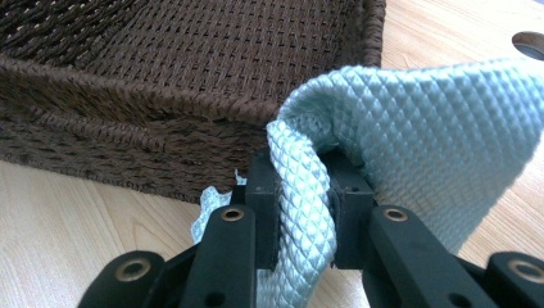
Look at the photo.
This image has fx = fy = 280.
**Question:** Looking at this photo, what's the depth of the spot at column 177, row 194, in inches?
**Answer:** approx. 7.8in

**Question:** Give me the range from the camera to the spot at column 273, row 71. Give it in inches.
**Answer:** approx. 11.0in

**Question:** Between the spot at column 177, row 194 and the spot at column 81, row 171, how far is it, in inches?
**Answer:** approx. 3.0in

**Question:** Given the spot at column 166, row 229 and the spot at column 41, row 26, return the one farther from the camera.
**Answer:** the spot at column 41, row 26

